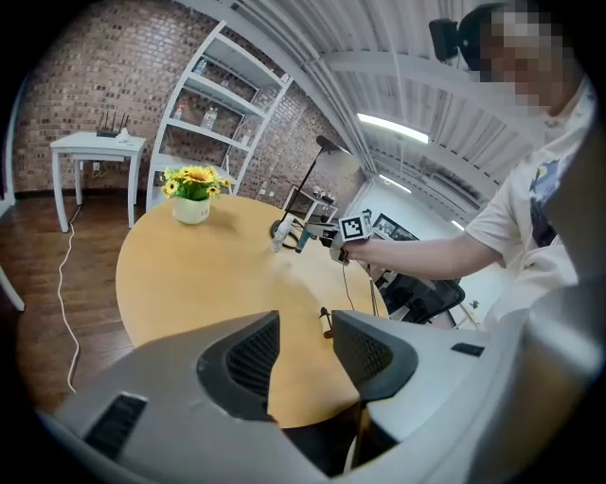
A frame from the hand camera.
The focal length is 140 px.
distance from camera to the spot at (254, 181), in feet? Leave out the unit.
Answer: 8.1
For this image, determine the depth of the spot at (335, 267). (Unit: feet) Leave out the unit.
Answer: 2.1
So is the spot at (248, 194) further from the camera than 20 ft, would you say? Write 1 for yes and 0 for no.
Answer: 0
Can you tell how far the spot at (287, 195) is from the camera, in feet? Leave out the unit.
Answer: 10.8
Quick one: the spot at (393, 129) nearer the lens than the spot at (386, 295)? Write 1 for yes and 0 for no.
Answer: 0
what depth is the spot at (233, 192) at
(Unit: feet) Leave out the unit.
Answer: 5.5
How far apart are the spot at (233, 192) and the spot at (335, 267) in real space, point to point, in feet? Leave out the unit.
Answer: 5.4
